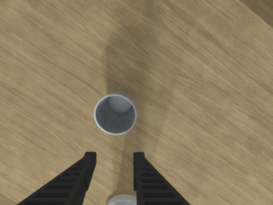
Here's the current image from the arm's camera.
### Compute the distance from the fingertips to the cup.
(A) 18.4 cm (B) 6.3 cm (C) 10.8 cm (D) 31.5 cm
D

